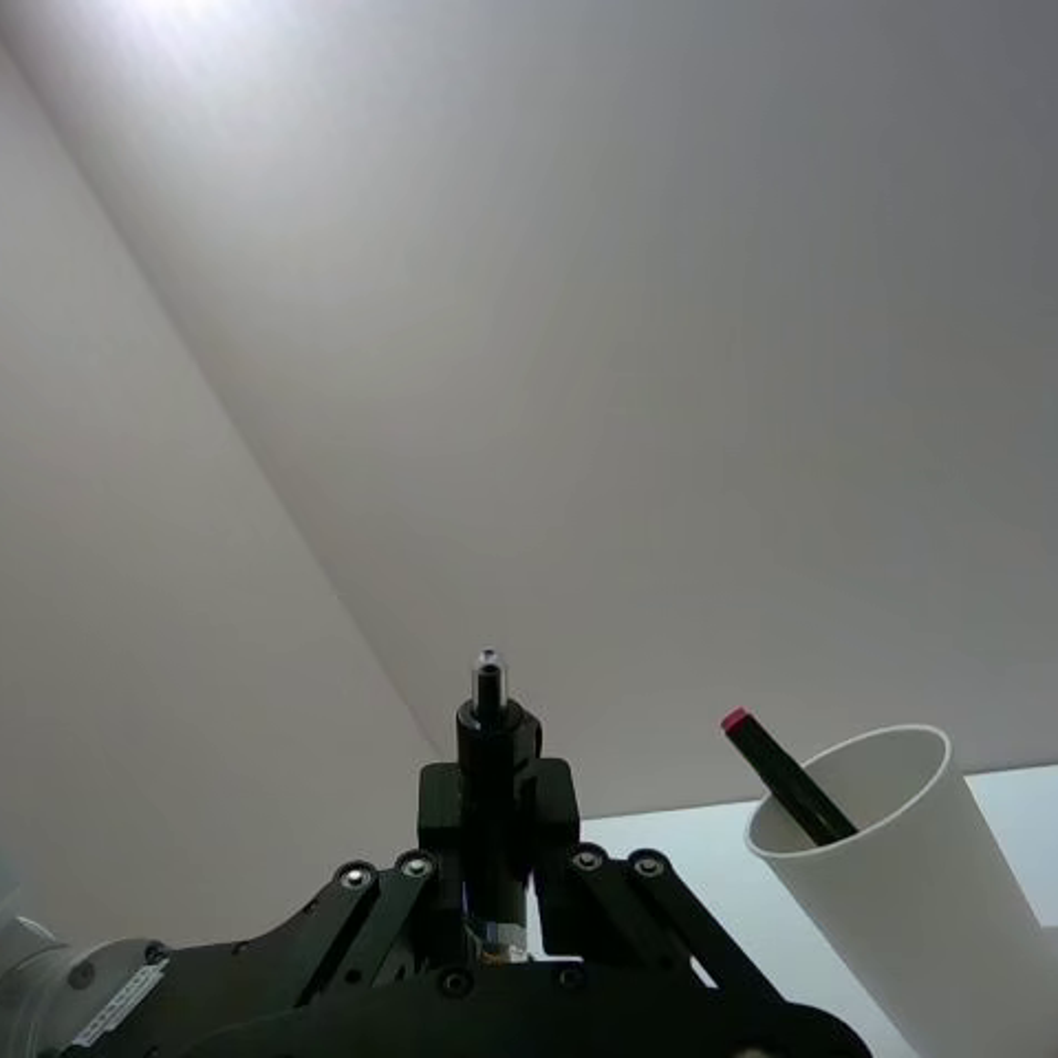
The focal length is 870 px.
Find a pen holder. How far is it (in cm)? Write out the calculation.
Location: (915, 902)
Opposite edges: (841, 955), (1011, 871)
Size in the image = sqrt((1011 - 841)^2 + (955 - 871)^2) = 190 px
Actual size ≈ 7.0 cm
Distance = focal length * actual size / size in the image = 870 * 7.0 / 190 = 32.1 cm
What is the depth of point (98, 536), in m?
0.903
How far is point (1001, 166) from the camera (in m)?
0.384
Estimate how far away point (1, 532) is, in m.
0.852
